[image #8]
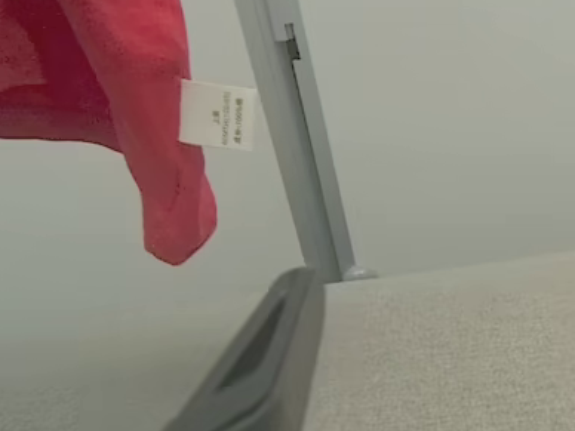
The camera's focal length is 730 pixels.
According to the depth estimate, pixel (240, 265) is 33.0 in from the camera.
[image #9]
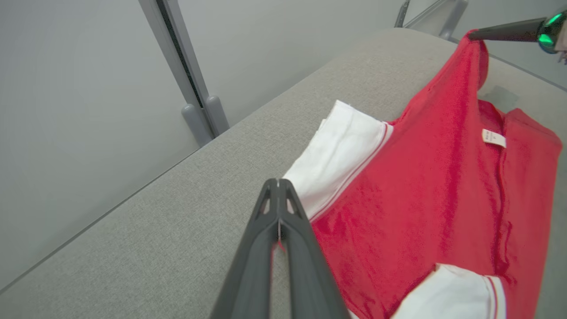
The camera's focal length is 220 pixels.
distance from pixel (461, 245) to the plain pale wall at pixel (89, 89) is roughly 24.5 in
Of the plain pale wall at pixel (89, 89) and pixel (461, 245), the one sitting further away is the plain pale wall at pixel (89, 89).
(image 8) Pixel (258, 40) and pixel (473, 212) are 10.8 in apart.
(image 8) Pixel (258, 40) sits 29.3 in from the camera.
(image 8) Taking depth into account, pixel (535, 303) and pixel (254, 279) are 18.9 in apart.
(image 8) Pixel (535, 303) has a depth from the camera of 15.4 in.
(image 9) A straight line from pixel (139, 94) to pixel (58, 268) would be 14.3 in long.
